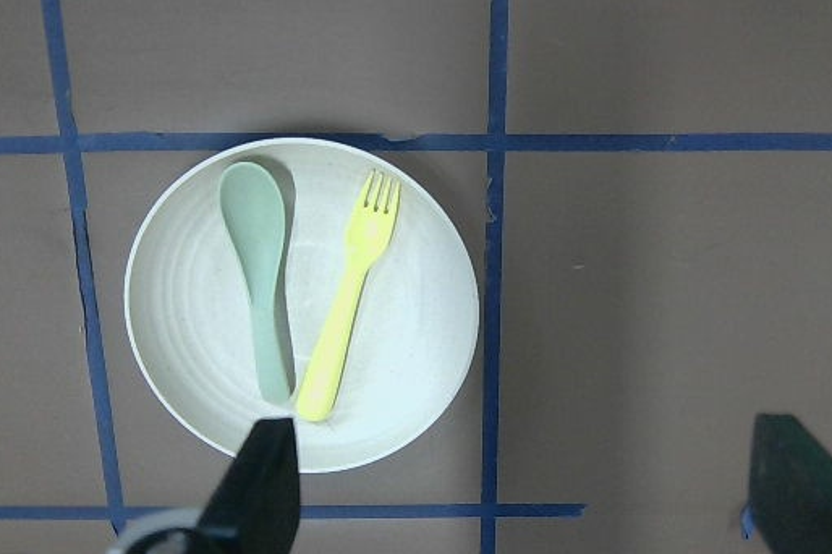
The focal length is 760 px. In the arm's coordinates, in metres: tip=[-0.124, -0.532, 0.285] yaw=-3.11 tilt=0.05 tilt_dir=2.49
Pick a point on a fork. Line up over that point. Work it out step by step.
Fork: pixel (369, 227)
Spot straight below the gripper: (479, 203)
Gap right in the image ≈ -0.063 m
Gap up in the image ≈ -0.012 m
Image right, in the arm's axes = (cos(yaw), sin(yaw)) = (cos(-3.11), sin(-3.11)) = (-1.000, -0.032)
Image up, in the arm's axes = (-sin(yaw), cos(yaw)) = (0.032, -1.000)
Move = gap right * image right + gap up * image up = -0.063 * (-1.000, -0.032) + (-0.012) * (0.032, -1.000) = (0.063, 0.014) m
Goal = tip + move = (-0.124, -0.532) + (0.063, 0.014) = (-0.061, -0.518) m
Distance to move = sqrt(0.063^2 + 0.014^2) = 0.065 m
Lined up before the move (within 0.02 m)? 0.065 >= 0.02, so no
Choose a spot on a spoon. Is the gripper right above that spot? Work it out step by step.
Spoon: pixel (248, 191)
Spot straight below the gripper: (479, 203)
Gap right in the image ≈ -0.132 m
Gap up in the image ≈ 0.010 m
Image right, in the arm's axes = (cos(yaw), sin(yaw)) = (cos(-3.11), sin(-3.11)) = (-1.000, -0.032)
Image up, in the arm's axes = (-sin(yaw), cos(yaw)) = (0.032, -1.000)
Move = gap right * image right + gap up * image up = -0.132 * (-1.000, -0.032) + 0.010 * (0.032, -1.000) = (0.132, -0.006) m
Goal = tip + move = (-0.124, -0.532) + (0.132, -0.006) = (0.008, -0.538) m
Distance to move = sqrt(0.132^2 + (-0.006)^2) = 0.132 m
Lined up (within 0.02 m)? 0.132 >= 0.02, so no
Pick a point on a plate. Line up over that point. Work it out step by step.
Plate: pixel (186, 313)
Spot straight below the gripper: (479, 203)
Gap right in the image ≈ -0.177 m
Gap up in the image ≈ -0.064 m
Image right, in the arm's axes = (cos(yaw), sin(yaw)) = (cos(-3.11), sin(-3.11)) = (-1.000, -0.032)
Image up, in the arm's axes = (-sin(yaw), cos(yaw)) = (0.032, -1.000)
Move = gap right * image right + gap up * image up = -0.177 * (-1.000, -0.032) + (-0.064) * (0.032, -1.000) = (0.175, 0.070) m
Goal = tip + move = (-0.124, -0.532) + (0.175, 0.070) = (0.051, -0.462) m
Distance to move = sqrt(0.175^2 + 0.070^2) = 0.188 m
Lined up before the move (within 0.02 m)? 0.188 >= 0.02, so no
